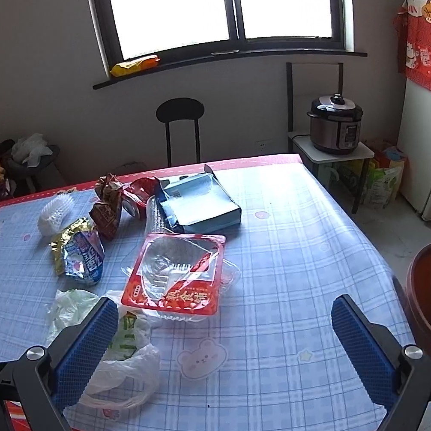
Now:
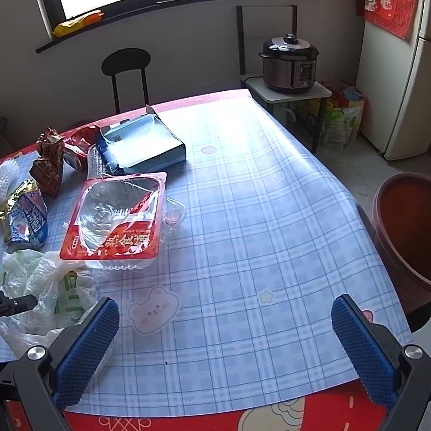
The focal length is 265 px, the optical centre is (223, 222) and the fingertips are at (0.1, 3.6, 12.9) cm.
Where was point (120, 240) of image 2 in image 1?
[181, 295]
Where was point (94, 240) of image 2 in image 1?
[152, 290]
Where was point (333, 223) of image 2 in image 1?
[371, 293]
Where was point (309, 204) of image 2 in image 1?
[351, 274]
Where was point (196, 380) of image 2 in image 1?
[234, 423]
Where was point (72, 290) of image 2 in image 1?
[129, 330]
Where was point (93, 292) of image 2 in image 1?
[148, 334]
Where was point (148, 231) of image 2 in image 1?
[208, 290]
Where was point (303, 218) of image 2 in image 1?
[345, 287]
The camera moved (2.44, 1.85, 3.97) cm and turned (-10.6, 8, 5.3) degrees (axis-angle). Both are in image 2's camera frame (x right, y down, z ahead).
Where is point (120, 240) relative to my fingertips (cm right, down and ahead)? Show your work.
In image 1: (181, 295)
Lens distortion: too large to triangulate
Depth ≈ 28.2 cm
Right of the camera ≈ -11.6 cm
Down from the camera ≈ 2.1 cm
From the fingertips = (right, down, depth) - fingertips = (-11.6, 2.1, 28.2) - (0.1, 3.6, 12.9) = (-11.7, -1.5, 15.3) cm
Between the fingers? no
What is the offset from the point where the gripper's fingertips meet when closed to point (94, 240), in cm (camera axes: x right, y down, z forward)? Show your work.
In image 1: (152, 290)
Lens distortion: too large to triangulate
Depth ≈ 28.7 cm
Right of the camera ≈ -15.3 cm
Down from the camera ≈ 2.2 cm
From the fingertips = (right, down, depth) - fingertips = (-15.3, 2.2, 28.7) - (0.1, 3.6, 12.9) = (-15.4, -1.4, 15.8) cm
Between the fingers? no
